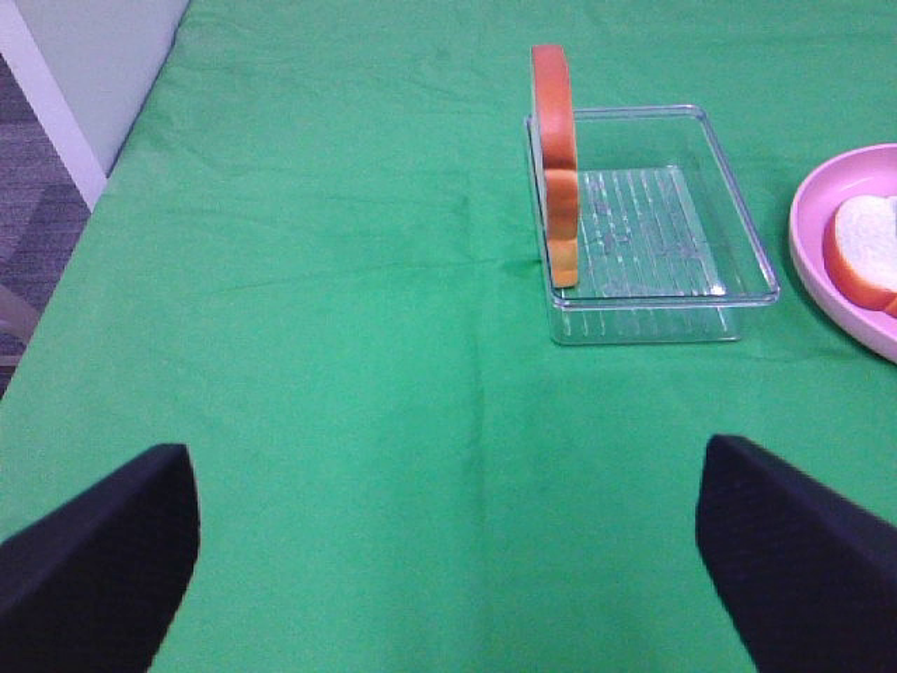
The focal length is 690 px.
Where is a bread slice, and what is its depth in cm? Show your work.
Location: (552, 97)
Edge pixels: (547, 44), (566, 286)
Size in the image = √((566 − 547)² + (286 − 44)²) = 243 px
True size ≈ 15.2 cm
Distance from the camera = focal length × true size / size in the image = 690 × 15.2 / 243 = 43.2 cm
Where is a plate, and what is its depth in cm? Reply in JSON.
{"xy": [866, 168], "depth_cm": 51.1}
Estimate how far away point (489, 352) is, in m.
0.443
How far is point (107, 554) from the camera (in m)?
0.093
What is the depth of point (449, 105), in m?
0.621
